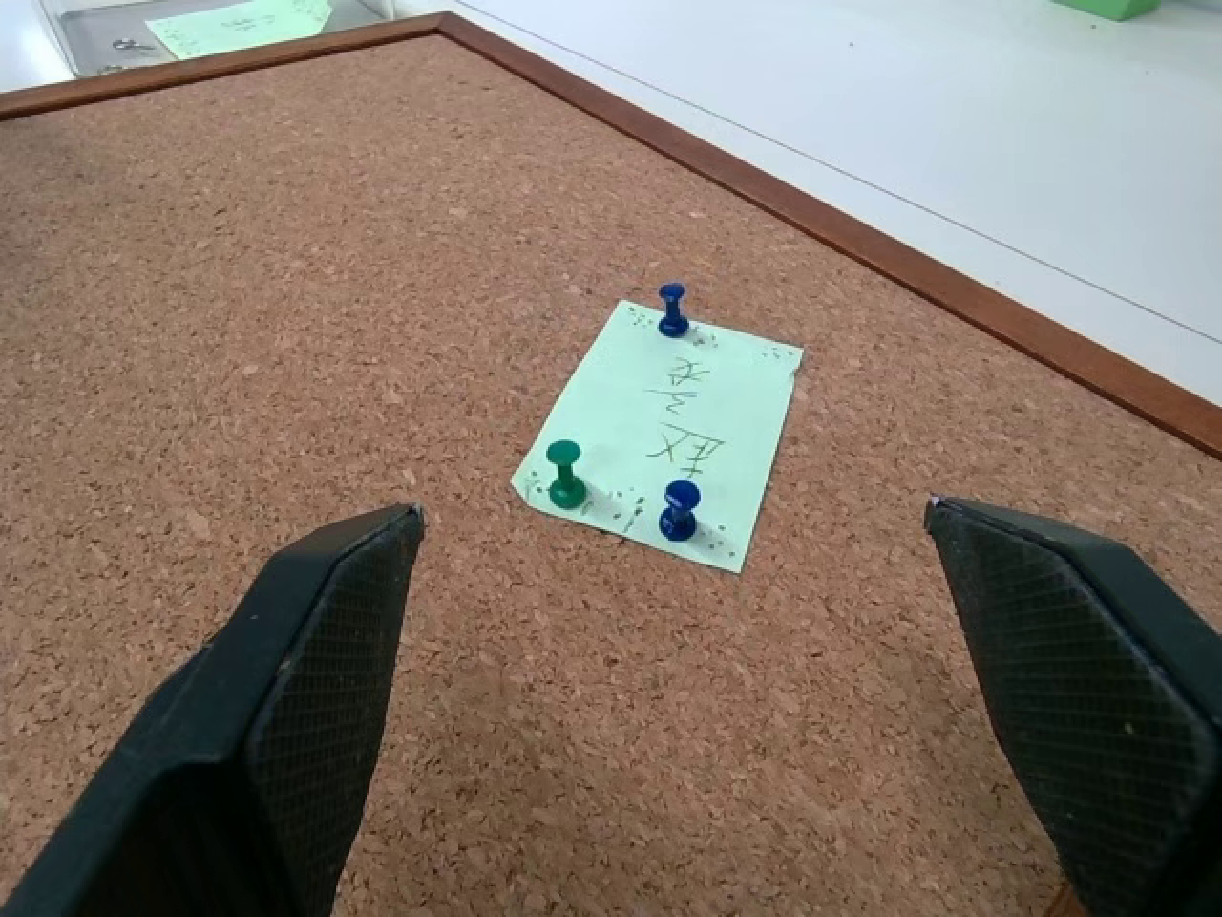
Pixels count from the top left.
Determine the physical width of the pale green paper note at (x=659, y=409). Use mm. No need to be exact. Answer in JSON.

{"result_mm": 51}

What is the distance between the camera and the pale green paper note at (x=659, y=409)? Use mm. No need to be exact. Answer in JSON.

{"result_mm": 176}

what is distance of the blue pin at (x=673, y=325) to the camera
Use mm. No need to be exact. Answer in JSON.

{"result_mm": 196}

